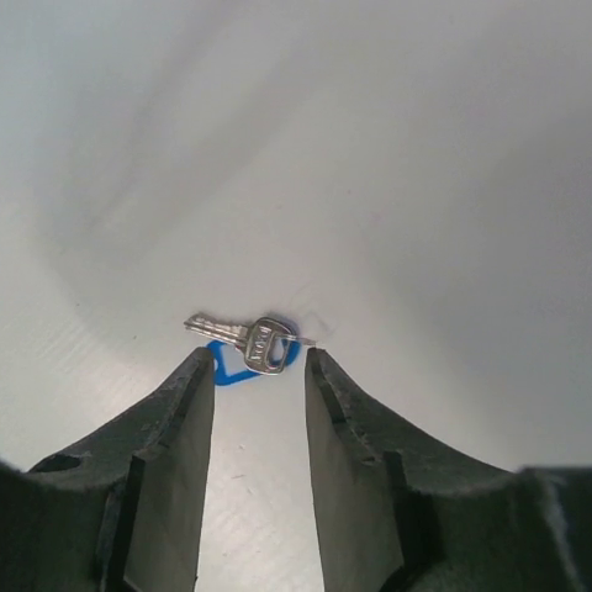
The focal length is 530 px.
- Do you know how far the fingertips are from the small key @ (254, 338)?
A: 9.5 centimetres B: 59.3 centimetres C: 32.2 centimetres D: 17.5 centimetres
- A
